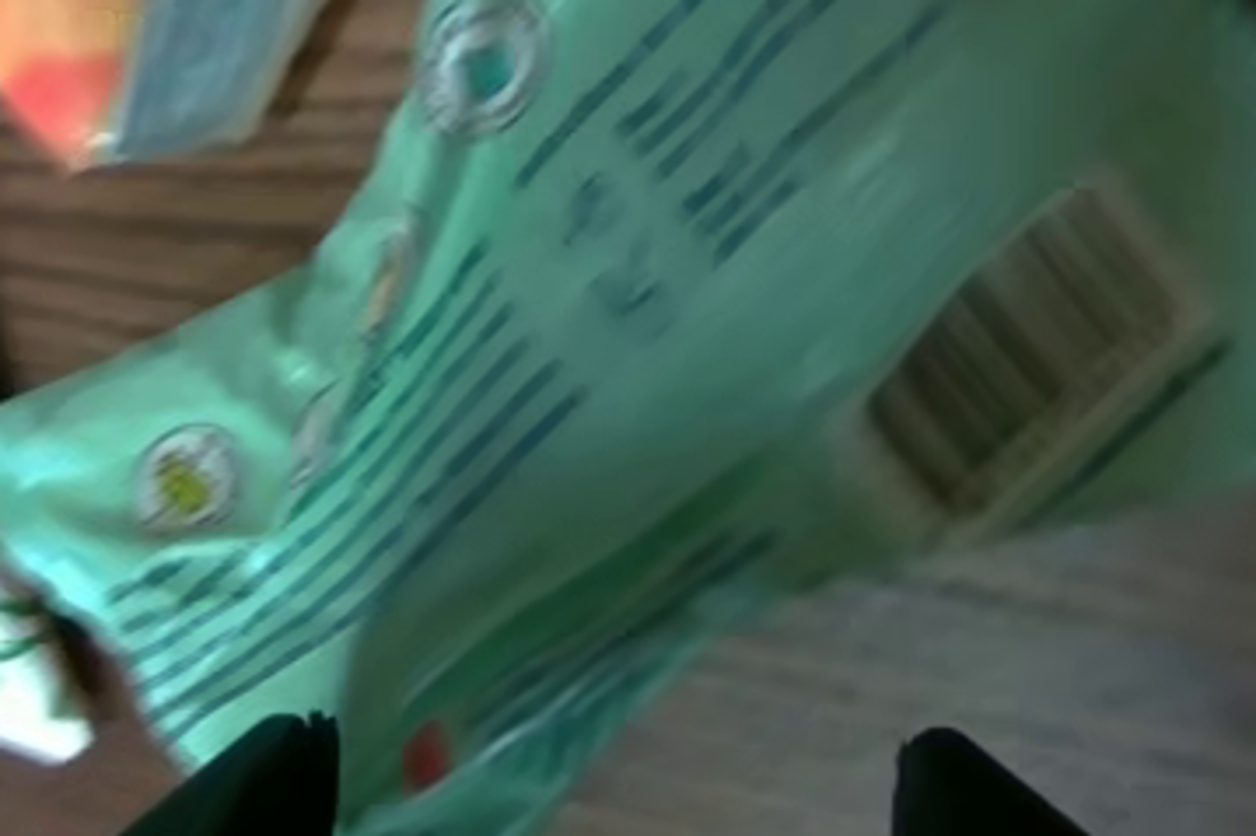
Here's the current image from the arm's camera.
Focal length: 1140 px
Moving the barcode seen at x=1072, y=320 which way, left or right, would make it more off-centre in the picture?
=> Right
After a left-right mirror of this image, would the barcode sit in the right or left half?
=> Left
